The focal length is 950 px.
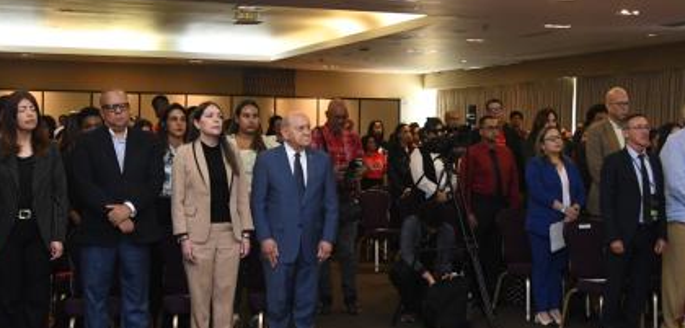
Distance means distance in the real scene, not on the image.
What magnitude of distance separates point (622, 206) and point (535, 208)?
1.06 metres

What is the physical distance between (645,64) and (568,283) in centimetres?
1126

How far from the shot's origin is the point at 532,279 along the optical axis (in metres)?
7.31

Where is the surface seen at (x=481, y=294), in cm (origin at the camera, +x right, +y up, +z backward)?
(104, -98, -712)

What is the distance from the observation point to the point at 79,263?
18.0 ft

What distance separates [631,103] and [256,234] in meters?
14.0

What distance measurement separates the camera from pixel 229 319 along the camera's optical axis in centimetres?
549

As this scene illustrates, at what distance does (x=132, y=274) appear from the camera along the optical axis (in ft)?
17.6

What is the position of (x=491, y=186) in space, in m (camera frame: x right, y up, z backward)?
(1.20, -0.18, -7.68)

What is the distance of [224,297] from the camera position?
5468 millimetres

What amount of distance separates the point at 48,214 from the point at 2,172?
324mm

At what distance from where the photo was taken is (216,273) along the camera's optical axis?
214 inches

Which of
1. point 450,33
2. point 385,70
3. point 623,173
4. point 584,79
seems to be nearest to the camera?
point 623,173

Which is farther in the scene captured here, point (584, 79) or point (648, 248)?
point (584, 79)

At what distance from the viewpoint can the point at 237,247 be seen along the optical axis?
5.48 meters

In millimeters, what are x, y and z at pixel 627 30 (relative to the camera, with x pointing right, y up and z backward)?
(4416, 2073, -14998)

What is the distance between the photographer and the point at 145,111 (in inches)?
874

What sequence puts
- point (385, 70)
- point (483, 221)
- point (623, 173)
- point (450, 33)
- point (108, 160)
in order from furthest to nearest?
point (385, 70) > point (450, 33) > point (483, 221) > point (623, 173) > point (108, 160)

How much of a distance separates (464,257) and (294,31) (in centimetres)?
1124

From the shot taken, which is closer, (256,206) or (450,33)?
(256,206)

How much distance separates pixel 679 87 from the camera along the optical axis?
17.0 metres

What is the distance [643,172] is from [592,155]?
1046mm

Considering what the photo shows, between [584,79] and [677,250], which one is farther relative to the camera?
[584,79]
